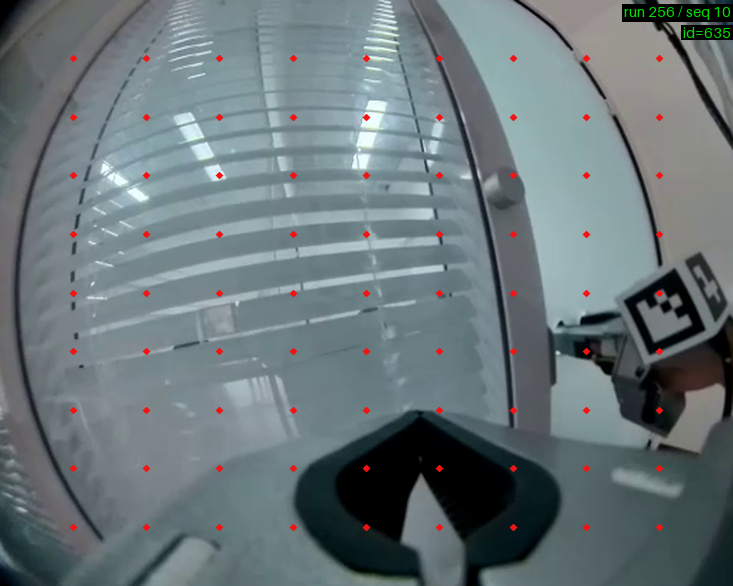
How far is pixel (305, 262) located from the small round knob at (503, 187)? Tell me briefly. I get 15.6 centimetres.
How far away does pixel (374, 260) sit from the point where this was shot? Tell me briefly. The camera is 13.9 centimetres from pixel (374, 260).
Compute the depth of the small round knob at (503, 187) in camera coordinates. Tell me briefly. That's 13.9 centimetres.
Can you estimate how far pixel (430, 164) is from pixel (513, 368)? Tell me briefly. About 17.3 centimetres apart.
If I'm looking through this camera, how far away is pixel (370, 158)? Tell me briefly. I'd estimate 14.6 centimetres.
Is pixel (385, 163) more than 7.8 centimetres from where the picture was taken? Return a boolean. true
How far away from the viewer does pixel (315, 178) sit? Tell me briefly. 13.8 centimetres.
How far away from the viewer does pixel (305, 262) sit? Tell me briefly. Pixel (305, 262) sits about 13.1 centimetres away.
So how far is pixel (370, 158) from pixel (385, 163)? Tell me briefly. Close to 1.2 centimetres.
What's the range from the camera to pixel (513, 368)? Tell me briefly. 13.4 centimetres or so.
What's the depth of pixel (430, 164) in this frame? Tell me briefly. The camera is 15.3 centimetres from pixel (430, 164).
